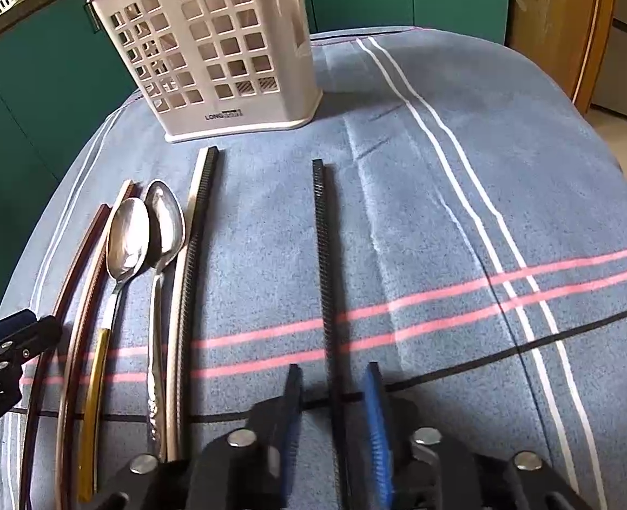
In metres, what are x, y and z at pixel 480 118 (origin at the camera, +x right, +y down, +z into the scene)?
(0.122, -0.106, 0.213)

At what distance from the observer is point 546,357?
112mm

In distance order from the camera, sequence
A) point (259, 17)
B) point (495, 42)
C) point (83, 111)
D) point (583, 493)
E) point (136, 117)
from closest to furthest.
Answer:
point (583, 493)
point (259, 17)
point (136, 117)
point (83, 111)
point (495, 42)

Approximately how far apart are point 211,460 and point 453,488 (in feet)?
0.184

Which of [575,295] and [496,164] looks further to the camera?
[496,164]

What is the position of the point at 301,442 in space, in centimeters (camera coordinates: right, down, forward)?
(-0.6, 7.2, 11.5)

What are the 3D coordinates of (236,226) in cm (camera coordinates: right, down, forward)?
(-4.5, -1.7, 18.9)

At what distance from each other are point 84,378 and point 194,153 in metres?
0.183

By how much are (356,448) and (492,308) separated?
8.5cm

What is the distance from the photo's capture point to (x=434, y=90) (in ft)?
0.790

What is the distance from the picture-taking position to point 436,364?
0.404 ft

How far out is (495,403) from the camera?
0.108 metres

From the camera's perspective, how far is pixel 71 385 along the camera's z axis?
14.2 centimetres

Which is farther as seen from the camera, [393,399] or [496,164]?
[496,164]

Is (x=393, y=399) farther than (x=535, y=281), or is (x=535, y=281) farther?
(x=535, y=281)

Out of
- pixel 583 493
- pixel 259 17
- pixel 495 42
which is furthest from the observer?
pixel 495 42

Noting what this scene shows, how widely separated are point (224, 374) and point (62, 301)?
0.142 m

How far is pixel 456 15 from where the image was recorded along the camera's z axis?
1074mm

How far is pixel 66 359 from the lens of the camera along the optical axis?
15.5 cm

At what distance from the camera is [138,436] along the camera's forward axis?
12.4 cm

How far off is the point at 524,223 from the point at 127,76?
3.380ft

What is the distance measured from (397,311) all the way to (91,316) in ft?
0.585

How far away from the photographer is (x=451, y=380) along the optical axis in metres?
0.118
